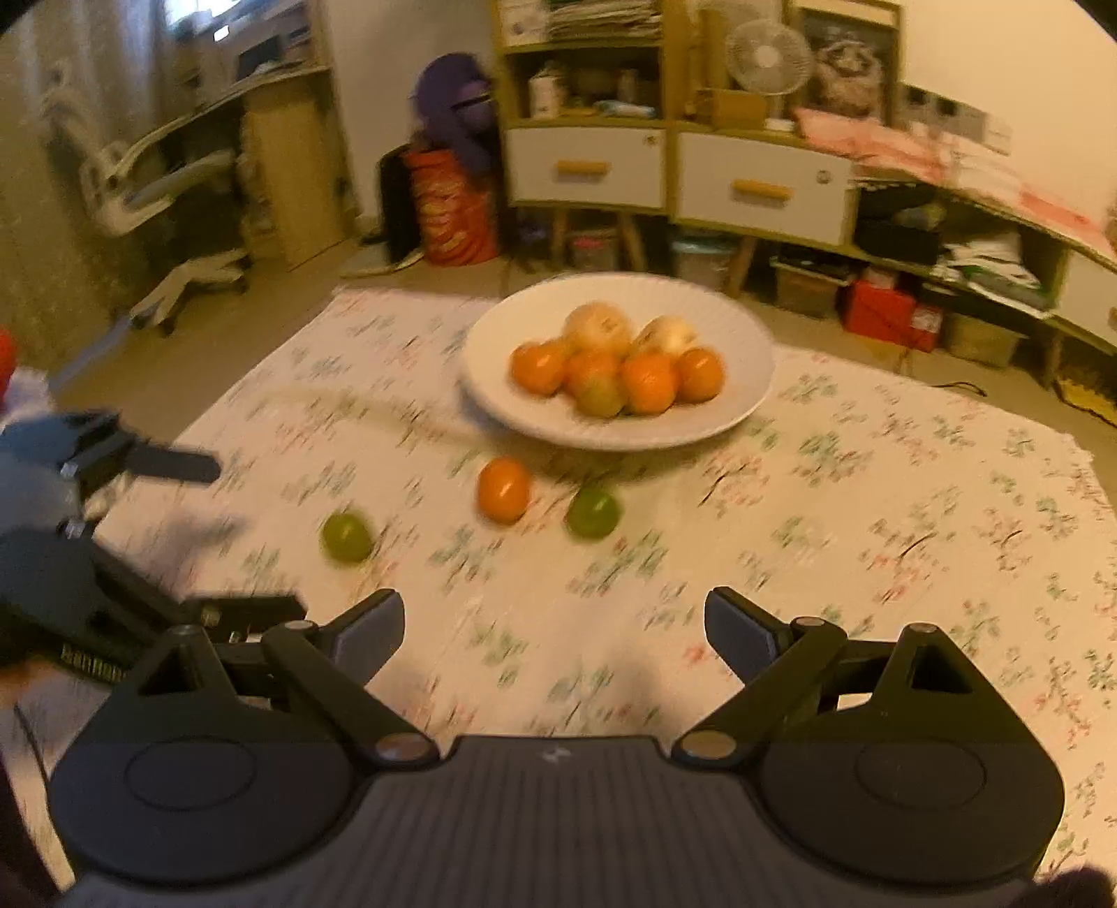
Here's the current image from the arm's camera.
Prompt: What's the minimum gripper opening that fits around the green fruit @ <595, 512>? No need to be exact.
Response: 26 mm.

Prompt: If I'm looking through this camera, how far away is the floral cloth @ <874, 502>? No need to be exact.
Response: 267 mm.

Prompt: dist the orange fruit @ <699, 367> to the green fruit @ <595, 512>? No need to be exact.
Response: 113 mm.

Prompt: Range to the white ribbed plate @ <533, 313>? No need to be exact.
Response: 387 mm.

